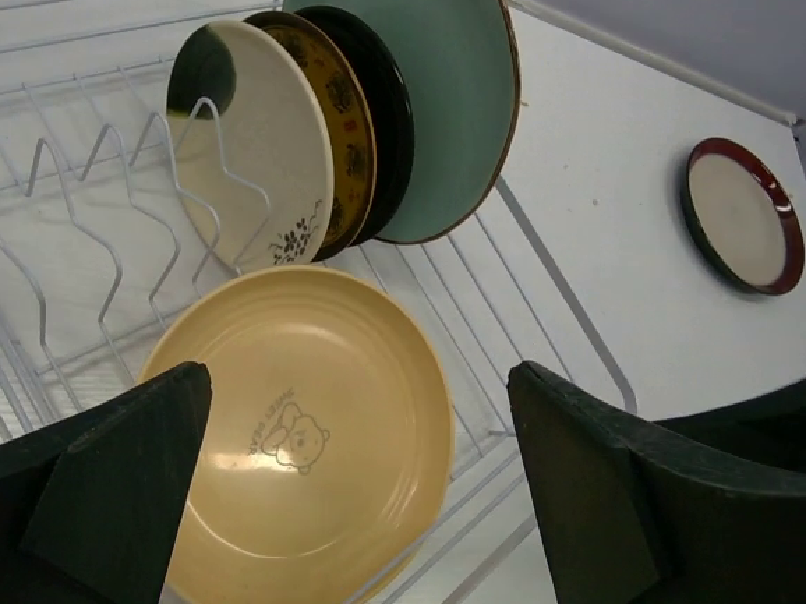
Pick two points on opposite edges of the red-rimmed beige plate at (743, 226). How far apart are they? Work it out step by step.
Actual size ≈ 20.0 cm
Edge pixels: (700, 144), (783, 293)
Apparent size = √((783 − 700)² + (293 − 144)²) = 171 px
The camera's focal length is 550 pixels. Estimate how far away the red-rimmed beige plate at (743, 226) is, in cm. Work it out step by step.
Distance from the camera = focal length × actual size ÷ apparent size = 550 × 20.0 ÷ 171 = 64.3 cm
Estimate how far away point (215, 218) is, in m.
0.355
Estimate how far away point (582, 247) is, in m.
0.537
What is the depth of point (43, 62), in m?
0.370
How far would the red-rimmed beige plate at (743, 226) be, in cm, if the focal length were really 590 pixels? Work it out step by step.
Distance from the camera = focal length × actual size ÷ apparent size = 590 × 20.0 ÷ 171 = 69.0 cm
